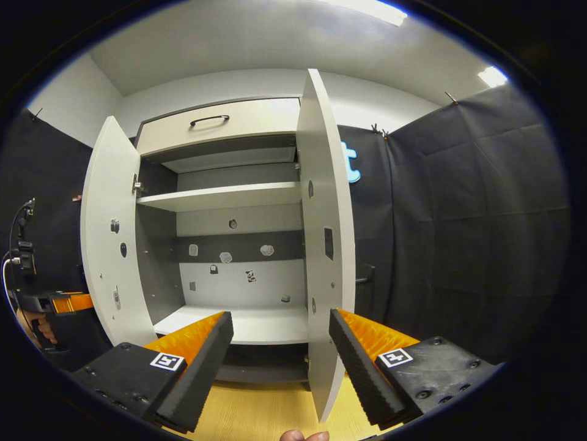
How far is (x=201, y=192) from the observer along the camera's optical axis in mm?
412

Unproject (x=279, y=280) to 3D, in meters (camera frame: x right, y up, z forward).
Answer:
(-0.047, -0.244, 0.673)

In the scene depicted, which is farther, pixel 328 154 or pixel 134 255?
pixel 134 255

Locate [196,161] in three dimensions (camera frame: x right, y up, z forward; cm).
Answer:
(-29.9, 21.3, 53.9)

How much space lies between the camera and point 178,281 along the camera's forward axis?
59.6cm

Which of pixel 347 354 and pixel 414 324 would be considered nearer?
pixel 347 354

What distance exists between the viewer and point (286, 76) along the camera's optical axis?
1.292 meters

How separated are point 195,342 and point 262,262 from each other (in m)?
0.595

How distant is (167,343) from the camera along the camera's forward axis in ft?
0.245

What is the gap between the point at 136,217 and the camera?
39.9 centimetres

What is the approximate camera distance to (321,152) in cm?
22.5

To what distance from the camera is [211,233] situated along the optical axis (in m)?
0.653

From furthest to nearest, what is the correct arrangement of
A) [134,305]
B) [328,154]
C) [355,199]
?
[355,199]
[134,305]
[328,154]

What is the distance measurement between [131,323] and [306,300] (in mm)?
586

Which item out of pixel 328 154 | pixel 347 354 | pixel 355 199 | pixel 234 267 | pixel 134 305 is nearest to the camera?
pixel 347 354

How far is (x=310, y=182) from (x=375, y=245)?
0.765m

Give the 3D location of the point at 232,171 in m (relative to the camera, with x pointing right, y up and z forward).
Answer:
(-0.217, 0.199, 0.660)

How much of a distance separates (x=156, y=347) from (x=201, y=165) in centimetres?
64.0

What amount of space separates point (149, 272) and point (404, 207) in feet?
3.711

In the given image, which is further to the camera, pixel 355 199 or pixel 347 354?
pixel 355 199

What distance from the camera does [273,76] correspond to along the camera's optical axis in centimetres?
127.6

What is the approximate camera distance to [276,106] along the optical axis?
1.439 feet

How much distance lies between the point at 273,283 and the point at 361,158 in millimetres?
831
